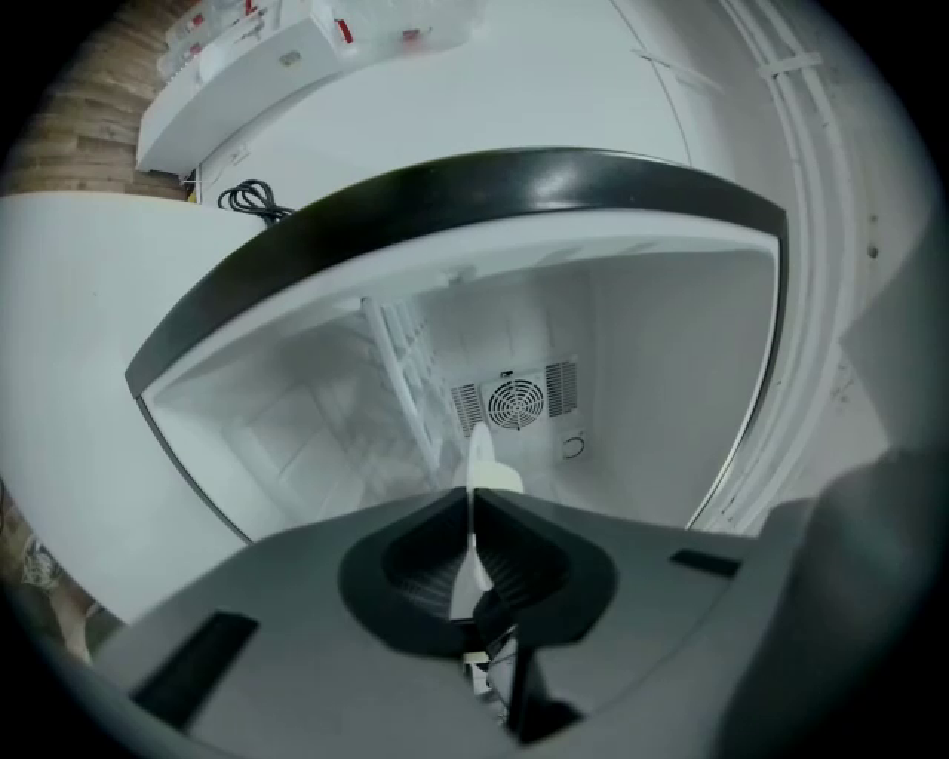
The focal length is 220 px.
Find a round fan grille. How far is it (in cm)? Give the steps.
Location: (515, 403)
Edges: (488, 404), (543, 404)
Size in the image = 543 - 488 = 55 px
Actual size ≈ 8.1 cm
Depth = focal length * actual size / size in the image = 220 * 8.1 / 55 = 32.4 cm
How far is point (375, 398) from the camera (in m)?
0.297
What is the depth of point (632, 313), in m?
0.208
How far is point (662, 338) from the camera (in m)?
0.178
